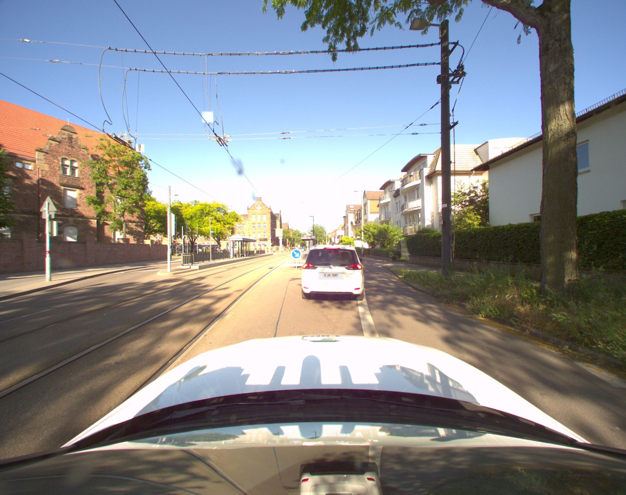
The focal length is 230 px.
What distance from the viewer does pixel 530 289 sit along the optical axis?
4.96 m

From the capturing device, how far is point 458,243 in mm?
12565

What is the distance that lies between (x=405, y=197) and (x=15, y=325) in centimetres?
3166

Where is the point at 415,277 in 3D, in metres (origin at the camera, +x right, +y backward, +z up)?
(4.27, -10.23, -1.36)

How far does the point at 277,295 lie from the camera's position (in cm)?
742

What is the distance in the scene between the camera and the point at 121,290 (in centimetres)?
933

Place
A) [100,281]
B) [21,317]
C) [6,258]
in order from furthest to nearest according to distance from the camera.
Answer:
1. [6,258]
2. [100,281]
3. [21,317]

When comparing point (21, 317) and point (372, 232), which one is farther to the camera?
point (372, 232)

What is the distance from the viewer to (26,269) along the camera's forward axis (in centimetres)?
1524

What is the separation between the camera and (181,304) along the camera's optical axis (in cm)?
670

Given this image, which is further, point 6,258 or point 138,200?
point 138,200

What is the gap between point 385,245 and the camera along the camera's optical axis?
2892 centimetres

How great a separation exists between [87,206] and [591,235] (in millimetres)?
44287

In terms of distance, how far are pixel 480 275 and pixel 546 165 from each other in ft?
9.66

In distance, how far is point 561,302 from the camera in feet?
13.2

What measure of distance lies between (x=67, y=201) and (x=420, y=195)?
44107 mm

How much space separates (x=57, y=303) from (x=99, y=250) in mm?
18931

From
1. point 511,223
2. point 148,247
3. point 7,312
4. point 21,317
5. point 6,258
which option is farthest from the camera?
point 148,247

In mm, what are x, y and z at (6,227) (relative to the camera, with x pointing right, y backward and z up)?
(-21350, -16084, 1280)

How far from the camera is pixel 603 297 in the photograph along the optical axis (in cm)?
404

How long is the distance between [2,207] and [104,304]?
60.9 ft

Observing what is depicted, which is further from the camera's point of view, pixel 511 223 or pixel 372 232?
pixel 372 232

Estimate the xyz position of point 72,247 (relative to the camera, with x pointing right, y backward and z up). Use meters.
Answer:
(-19.66, -18.82, -0.08)
